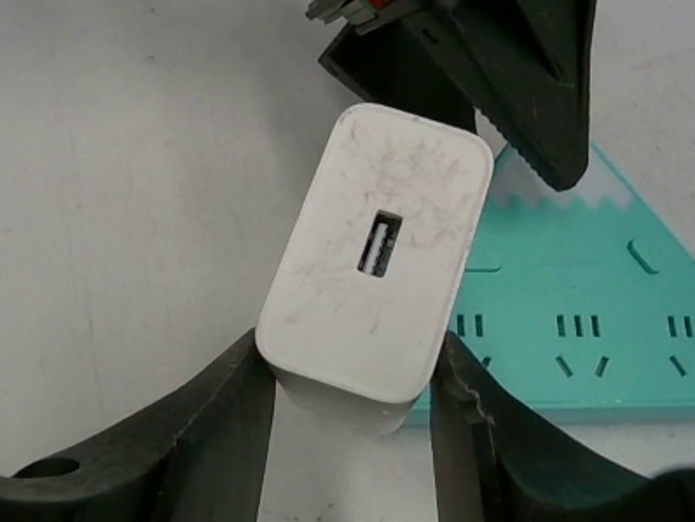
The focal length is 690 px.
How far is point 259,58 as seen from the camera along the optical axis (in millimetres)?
338

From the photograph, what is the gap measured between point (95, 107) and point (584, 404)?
24.1cm

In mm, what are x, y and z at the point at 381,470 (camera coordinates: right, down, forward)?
(12, 73, 236)

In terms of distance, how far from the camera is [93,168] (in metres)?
0.29

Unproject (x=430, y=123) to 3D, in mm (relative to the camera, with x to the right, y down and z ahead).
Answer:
(16, -26, 129)

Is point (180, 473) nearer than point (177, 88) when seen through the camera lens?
Yes

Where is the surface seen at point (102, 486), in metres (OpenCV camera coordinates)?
(-0.024, 0.022, 0.068)

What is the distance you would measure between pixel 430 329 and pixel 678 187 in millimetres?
252

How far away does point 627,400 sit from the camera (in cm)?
22.6

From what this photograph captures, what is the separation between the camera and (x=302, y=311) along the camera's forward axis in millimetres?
118

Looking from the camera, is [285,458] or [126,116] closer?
[285,458]

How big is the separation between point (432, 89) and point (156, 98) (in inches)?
4.98

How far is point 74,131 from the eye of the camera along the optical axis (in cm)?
30.3

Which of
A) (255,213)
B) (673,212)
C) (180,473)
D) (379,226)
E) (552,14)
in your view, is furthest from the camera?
(673,212)

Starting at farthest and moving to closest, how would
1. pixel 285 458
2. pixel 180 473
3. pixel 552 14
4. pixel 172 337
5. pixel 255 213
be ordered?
pixel 255 213 → pixel 172 337 → pixel 285 458 → pixel 552 14 → pixel 180 473

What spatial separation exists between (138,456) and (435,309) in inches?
2.19

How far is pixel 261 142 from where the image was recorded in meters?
0.31

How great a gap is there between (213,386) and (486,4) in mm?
142

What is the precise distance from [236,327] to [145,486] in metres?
0.19

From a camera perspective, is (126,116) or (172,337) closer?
(172,337)

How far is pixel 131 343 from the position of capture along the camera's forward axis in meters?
0.25

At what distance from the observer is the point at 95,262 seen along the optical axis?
27.0 centimetres

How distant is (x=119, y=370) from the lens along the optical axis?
0.25m
